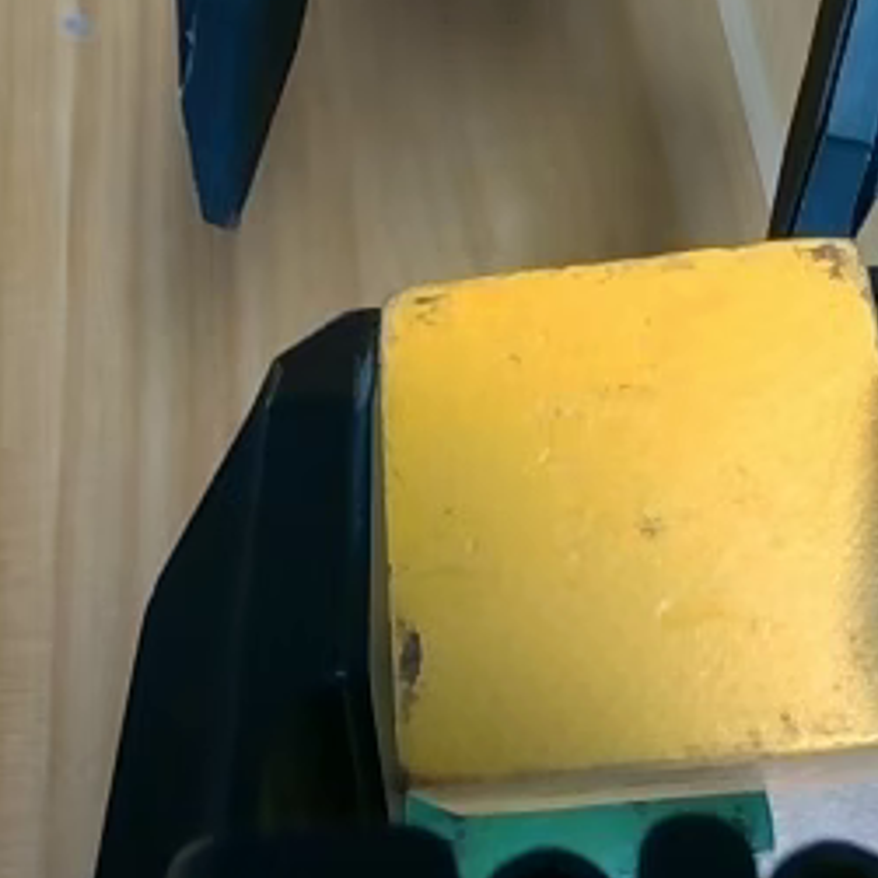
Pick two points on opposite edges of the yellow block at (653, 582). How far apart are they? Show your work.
Physical span ≈ 4.1 cm
Edges: (615, 263), (675, 767)
Span in pixels = √((675 − 615)² + (767 − 263)²) = 508 px
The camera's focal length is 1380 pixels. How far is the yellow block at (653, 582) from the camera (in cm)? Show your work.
Depth = focal length × physical span / span in pixels = 1380 × 4.1 / 508 = 11.1 cm
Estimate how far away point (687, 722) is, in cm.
10.2
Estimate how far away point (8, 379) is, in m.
0.261
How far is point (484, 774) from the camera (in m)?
0.103
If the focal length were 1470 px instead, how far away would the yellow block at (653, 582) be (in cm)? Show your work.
Depth = focal length × physical span / span in pixels = 1470 × 4.1 / 508 = 11.9 cm
